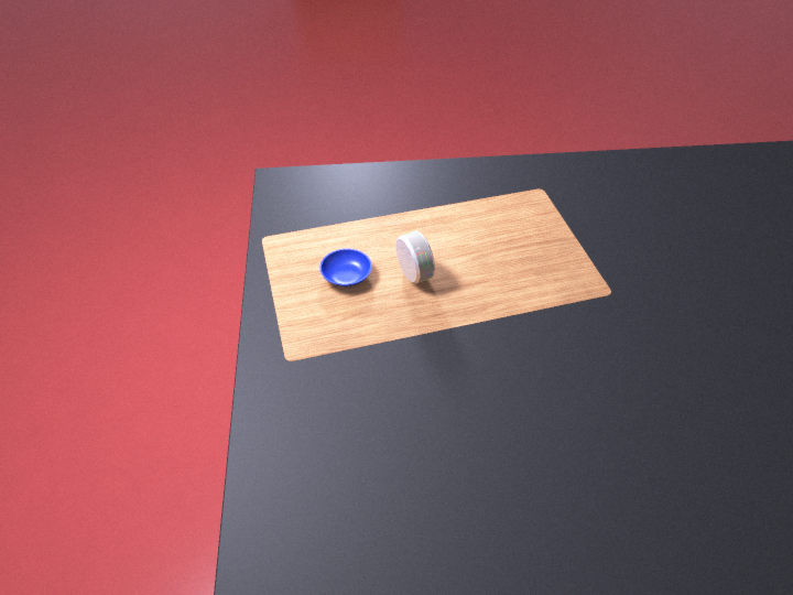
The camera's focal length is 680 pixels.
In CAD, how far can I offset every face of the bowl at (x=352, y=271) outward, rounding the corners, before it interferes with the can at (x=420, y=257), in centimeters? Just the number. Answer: 4.6
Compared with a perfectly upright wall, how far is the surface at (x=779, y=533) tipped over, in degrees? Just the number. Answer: 90
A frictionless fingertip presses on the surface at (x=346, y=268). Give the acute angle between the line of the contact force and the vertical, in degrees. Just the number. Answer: 3
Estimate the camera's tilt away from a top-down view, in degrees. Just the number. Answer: 43
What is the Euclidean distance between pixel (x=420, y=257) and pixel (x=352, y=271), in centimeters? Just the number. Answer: 13.8
